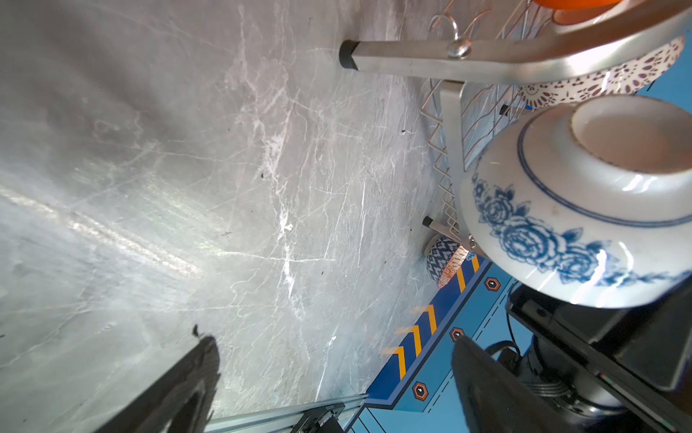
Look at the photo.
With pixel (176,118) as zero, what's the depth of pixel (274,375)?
roughly 7.3 in
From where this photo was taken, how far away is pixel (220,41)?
roughly 4.7 in
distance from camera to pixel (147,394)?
roughly 2.6 in
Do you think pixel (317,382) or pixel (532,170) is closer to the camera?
pixel (532,170)
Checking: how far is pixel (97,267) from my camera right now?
roughly 5.0 in
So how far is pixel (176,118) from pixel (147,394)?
roughly 4.3 in
